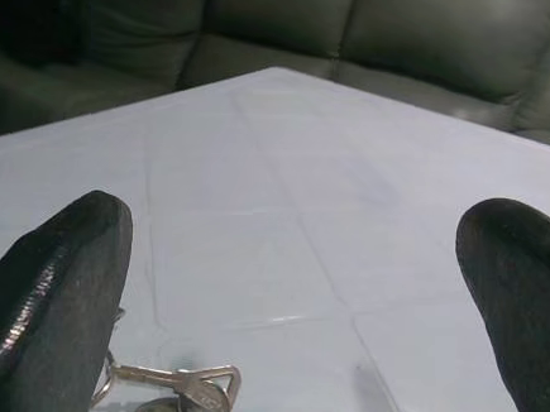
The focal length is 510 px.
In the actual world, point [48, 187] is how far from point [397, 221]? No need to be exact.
About 26 centimetres
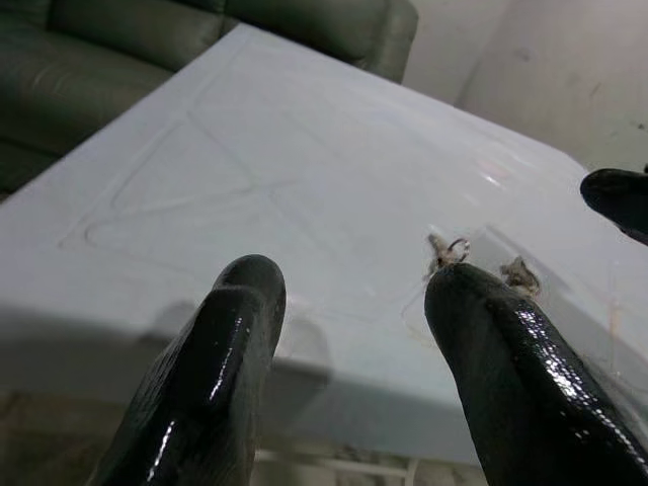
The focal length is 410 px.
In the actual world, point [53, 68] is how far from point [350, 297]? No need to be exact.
About 106 centimetres
